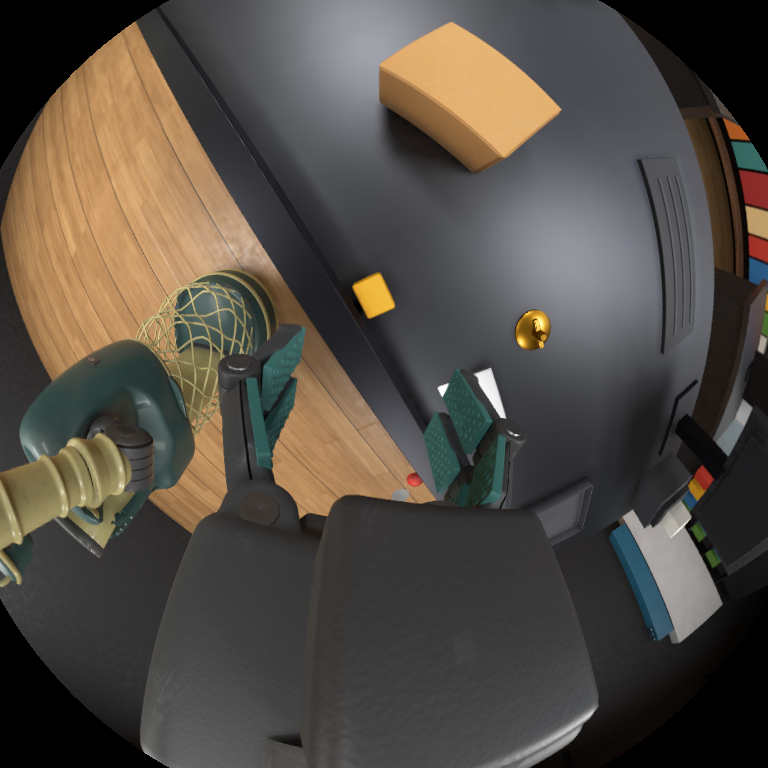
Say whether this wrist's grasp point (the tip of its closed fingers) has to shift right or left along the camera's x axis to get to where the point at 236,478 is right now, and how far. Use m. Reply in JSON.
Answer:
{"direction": "left", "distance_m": 0.028}

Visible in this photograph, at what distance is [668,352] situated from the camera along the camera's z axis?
385mm

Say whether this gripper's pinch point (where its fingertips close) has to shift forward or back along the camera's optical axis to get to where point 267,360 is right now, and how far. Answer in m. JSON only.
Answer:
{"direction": "back", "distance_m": 0.040}

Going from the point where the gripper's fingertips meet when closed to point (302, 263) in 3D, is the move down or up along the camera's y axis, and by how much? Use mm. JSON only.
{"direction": "up", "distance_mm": 149}

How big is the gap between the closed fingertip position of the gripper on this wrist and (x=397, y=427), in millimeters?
275

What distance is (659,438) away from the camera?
1.792 ft

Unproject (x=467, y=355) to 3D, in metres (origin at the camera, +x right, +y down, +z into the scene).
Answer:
(0.128, -0.044, 0.393)

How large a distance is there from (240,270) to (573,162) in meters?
1.325

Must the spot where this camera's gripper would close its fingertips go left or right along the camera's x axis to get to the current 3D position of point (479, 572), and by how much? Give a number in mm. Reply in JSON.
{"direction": "right", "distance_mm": 17}

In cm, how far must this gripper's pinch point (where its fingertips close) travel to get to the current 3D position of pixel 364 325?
23.4

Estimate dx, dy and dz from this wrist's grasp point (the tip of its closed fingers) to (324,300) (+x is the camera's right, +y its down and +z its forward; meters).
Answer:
(-0.065, -0.109, 0.168)

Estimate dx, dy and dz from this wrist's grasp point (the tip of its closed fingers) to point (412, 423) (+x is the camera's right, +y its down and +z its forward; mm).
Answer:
(50, 52, 264)

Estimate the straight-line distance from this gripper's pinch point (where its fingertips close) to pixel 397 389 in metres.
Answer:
0.235

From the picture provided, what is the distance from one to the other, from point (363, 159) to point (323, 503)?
2241 mm

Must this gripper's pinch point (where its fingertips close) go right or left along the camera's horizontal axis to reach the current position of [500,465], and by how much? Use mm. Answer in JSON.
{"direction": "right", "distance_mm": 45}

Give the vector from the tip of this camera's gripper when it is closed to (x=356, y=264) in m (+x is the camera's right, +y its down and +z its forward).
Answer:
(-0.029, -0.165, 0.188)

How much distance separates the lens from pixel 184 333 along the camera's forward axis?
1.032m

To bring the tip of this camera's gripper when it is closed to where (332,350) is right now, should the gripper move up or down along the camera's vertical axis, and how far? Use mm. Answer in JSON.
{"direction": "up", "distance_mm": 51}

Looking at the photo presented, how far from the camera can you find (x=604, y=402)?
451mm

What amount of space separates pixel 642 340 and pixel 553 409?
27.6 cm
